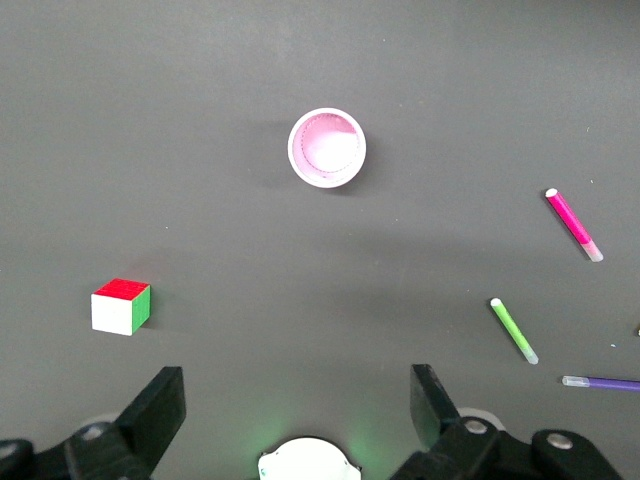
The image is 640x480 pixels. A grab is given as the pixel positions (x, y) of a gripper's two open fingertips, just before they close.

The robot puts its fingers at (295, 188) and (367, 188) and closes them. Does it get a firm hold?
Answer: No

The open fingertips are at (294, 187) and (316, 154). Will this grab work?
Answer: Yes

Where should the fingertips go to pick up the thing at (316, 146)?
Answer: [[293, 176], [366, 170]]

